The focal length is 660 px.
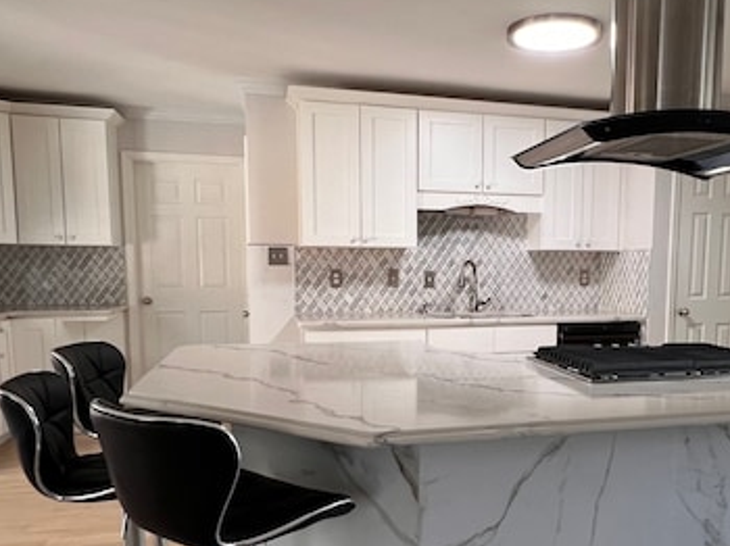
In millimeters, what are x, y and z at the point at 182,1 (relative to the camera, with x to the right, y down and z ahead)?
(-765, -1172, 3194)

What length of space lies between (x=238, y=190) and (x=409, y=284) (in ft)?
5.73

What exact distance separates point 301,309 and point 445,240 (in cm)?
114

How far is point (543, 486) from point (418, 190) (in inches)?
114

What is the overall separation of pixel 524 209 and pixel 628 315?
108 cm

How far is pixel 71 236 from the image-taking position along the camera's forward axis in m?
5.24

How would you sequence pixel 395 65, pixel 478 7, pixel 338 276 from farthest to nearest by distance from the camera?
pixel 338 276 > pixel 395 65 > pixel 478 7

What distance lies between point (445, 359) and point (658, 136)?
108cm

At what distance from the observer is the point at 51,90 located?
5127 mm

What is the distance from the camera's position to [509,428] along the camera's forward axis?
147 cm

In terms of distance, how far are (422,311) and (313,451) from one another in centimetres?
293

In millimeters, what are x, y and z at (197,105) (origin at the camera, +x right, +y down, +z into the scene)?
(-1195, -1216, 5319)

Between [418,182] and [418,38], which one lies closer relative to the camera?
[418,38]

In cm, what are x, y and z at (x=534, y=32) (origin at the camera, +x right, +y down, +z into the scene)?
(81, -112, 313)

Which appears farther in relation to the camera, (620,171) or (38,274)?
(38,274)

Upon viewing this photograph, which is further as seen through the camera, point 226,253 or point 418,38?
point 226,253

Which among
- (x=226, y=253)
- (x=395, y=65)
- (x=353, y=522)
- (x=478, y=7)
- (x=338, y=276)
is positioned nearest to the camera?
(x=353, y=522)

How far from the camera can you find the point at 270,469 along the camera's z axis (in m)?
2.04

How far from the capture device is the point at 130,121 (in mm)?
5568

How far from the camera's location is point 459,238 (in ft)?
16.0

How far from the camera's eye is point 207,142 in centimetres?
564

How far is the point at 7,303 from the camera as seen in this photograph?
5.41m

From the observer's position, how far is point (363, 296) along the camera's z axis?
476cm
